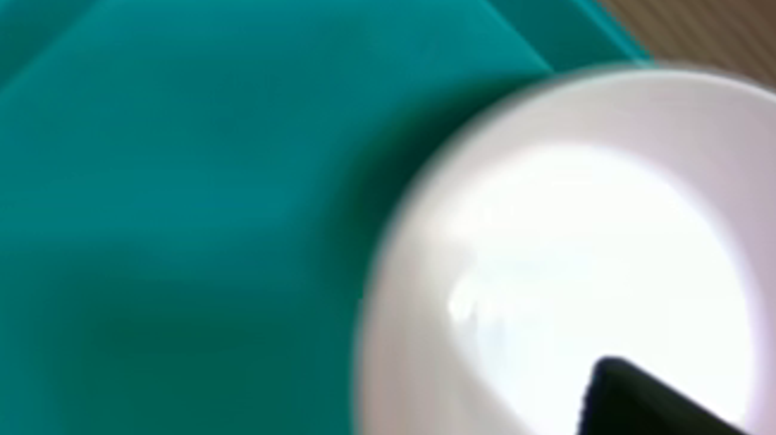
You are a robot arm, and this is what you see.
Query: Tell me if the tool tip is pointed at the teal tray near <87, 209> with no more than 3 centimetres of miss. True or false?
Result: false
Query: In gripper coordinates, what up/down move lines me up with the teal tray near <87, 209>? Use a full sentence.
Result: The TCP, moving up or down in the end effector's frame to center on the teal tray near <87, 209>, needs to go 30 millimetres down.
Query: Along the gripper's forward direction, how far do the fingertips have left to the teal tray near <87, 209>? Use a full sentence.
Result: Along the tool axis, the teal tray near <87, 209> sits beyond the tool tip by 92 millimetres.
